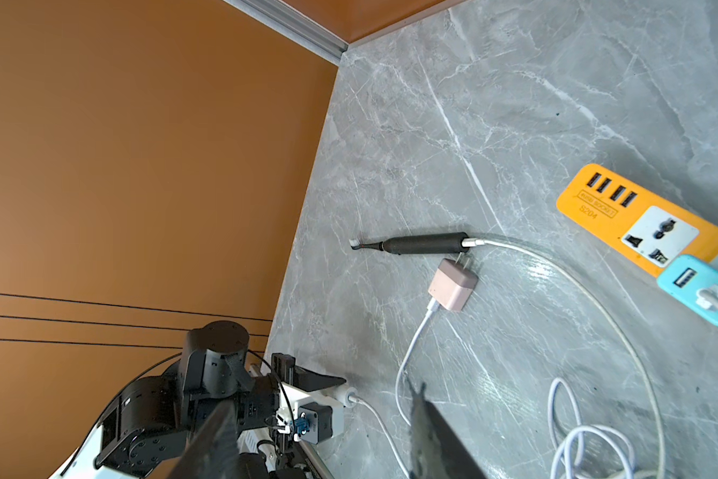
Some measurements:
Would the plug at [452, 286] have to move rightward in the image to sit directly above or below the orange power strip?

Yes.

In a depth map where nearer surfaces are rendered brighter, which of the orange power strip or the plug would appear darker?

The plug.

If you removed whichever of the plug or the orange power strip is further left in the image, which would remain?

The orange power strip.

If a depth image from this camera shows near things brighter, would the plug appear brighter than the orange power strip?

No.

